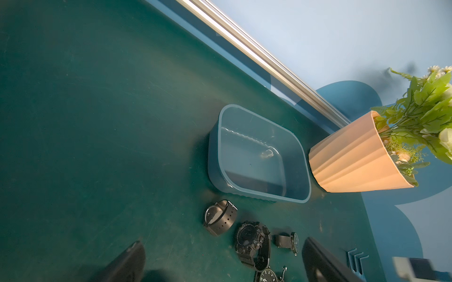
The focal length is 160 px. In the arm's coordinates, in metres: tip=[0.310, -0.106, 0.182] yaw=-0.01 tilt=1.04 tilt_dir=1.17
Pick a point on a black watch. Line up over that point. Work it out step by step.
Black watch: pixel (253, 233)
Going straight down, the gripper lands at: (158, 233)
Gap right in the picture ≈ 0.140 m
Gap up in the picture ≈ -0.001 m
Picture right, in the arm's axes = (cos(yaw), sin(yaw)) = (cos(-0.01), sin(-0.01)) = (1.000, -0.010)
Picture up, in the arm's axes = (-sin(yaw), cos(yaw)) = (0.010, 1.000)
Move = gap right × picture right + gap up × picture up = 0.140 × (1.000, -0.010) + (-0.001) × (0.010, 1.000) = (0.140, -0.002) m
Target = tip + move = (0.310, -0.106) + (0.140, -0.002) = (0.450, -0.108) m
Distance to move = √(0.140² + (-0.002)²) = 0.140 m
Already lined up (within 0.02 m)? 0.140 ≥ 0.02, so no
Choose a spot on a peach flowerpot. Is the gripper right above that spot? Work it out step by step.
Peach flowerpot: pixel (352, 163)
Going straight down, the gripper lands at: (158, 233)
Gap right in the picture ≈ 0.409 m
Gap up in the picture ≈ 0.142 m
Picture right, in the arm's axes = (cos(yaw), sin(yaw)) = (cos(-0.01), sin(-0.01)) = (1.000, -0.010)
Picture up, in the arm's axes = (-sin(yaw), cos(yaw)) = (0.010, 1.000)
Move = gap right × picture right + gap up × picture up = 0.409 × (1.000, -0.010) + 0.142 × (0.010, 1.000) = (0.410, 0.138) m
Target = tip + move = (0.310, -0.106) + (0.410, 0.138) = (0.720, 0.032) m
Distance to move = √(0.410² + 0.138²) = 0.433 m
Lined up (within 0.02 m)? 0.433 ≥ 0.02, so no
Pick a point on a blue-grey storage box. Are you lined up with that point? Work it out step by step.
Blue-grey storage box: pixel (258, 166)
Going straight down, the gripper lands at: (158, 233)
Gap right in the picture ≈ 0.193 m
Gap up in the picture ≈ 0.125 m
Picture right, in the arm's axes = (cos(yaw), sin(yaw)) = (cos(-0.01), sin(-0.01)) = (1.000, -0.010)
Picture up, in the arm's axes = (-sin(yaw), cos(yaw)) = (0.010, 1.000)
Move = gap right × picture right + gap up × picture up = 0.193 × (1.000, -0.010) + 0.125 × (0.010, 1.000) = (0.194, 0.123) m
Target = tip + move = (0.310, -0.106) + (0.194, 0.123) = (0.504, 0.017) m
Distance to move = √(0.194² + 0.123²) = 0.230 m
Lined up (within 0.02 m)? 0.230 ≥ 0.02, so no
